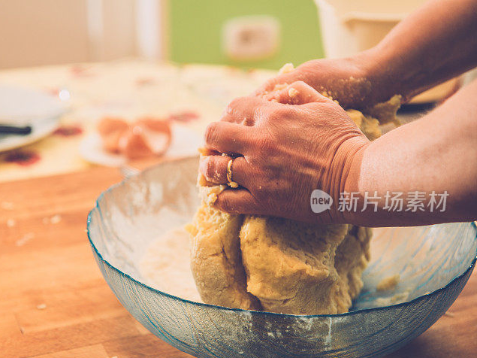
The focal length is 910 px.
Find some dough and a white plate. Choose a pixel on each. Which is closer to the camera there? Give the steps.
Dough: at (278, 253), depth ≈ 68.4 cm
White plate: at (175, 150), depth ≈ 113.3 cm
Depths: 68.4 < 113.3
Answer: dough
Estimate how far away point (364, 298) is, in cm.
77.9
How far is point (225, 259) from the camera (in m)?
0.709
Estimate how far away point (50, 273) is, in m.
0.841
